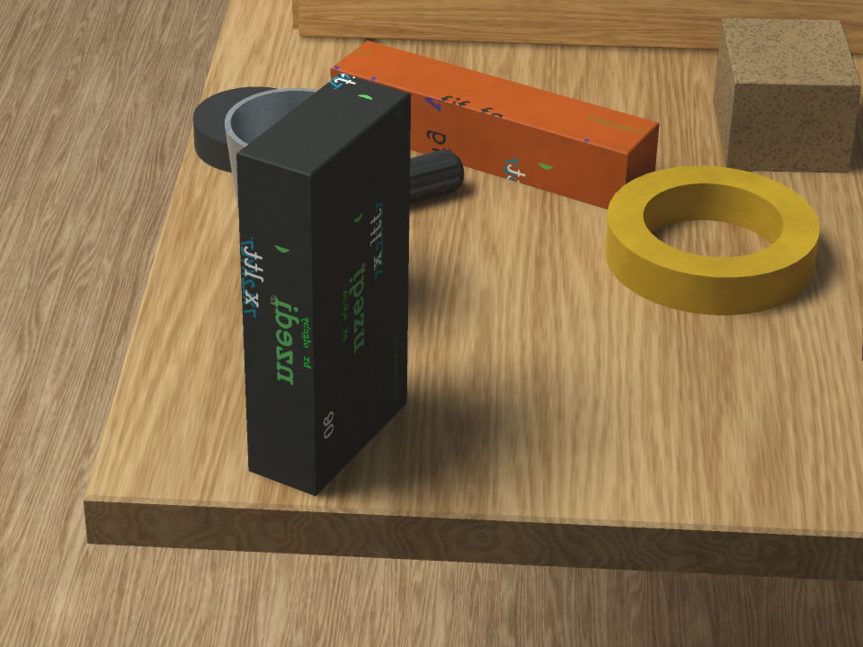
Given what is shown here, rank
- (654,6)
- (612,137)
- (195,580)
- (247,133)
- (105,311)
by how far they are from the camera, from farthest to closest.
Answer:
1. (105,311)
2. (195,580)
3. (654,6)
4. (612,137)
5. (247,133)

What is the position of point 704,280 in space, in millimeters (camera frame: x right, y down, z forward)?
(142, -22, 1149)

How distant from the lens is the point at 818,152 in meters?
1.276

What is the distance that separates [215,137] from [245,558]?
2.688 feet

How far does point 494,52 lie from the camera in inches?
55.17

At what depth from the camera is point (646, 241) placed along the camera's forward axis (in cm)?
117.4

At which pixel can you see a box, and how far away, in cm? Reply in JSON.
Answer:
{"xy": [512, 126], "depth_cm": 125.0}

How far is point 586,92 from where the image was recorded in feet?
4.462

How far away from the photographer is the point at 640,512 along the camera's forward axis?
40.32 inches

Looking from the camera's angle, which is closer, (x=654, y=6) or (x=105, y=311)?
(x=654, y=6)

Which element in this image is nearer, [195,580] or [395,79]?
[395,79]

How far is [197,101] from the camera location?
2.729 m

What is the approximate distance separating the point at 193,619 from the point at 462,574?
248 mm

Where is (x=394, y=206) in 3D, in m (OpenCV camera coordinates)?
(-0.017, -0.054, 1.011)

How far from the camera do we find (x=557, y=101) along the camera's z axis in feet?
4.154

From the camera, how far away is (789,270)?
1.159m

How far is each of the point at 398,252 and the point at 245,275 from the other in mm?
85

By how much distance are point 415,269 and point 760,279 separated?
0.186 m
